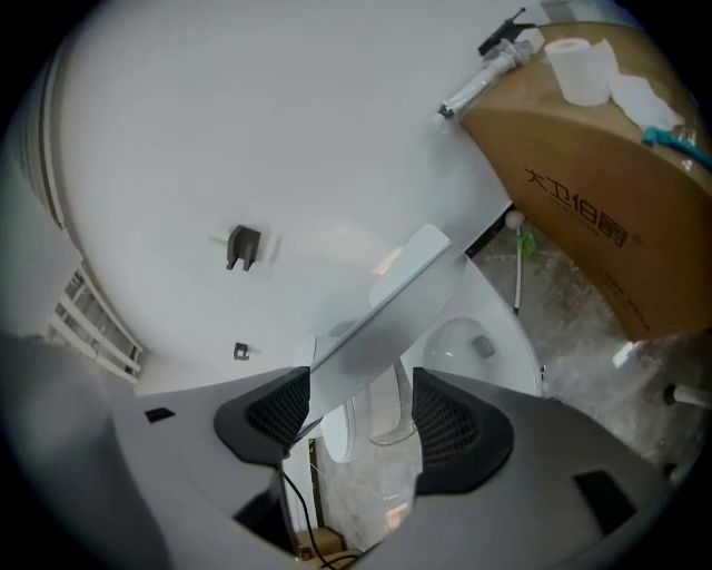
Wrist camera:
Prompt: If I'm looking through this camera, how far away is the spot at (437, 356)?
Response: It's about 417 mm away.

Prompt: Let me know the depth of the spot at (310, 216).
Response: It's about 601 mm away.

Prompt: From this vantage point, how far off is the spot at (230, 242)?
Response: Close to 516 mm.

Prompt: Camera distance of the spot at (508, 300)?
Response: It's 631 mm away.

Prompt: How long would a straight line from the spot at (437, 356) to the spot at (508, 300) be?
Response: They're about 552 mm apart.

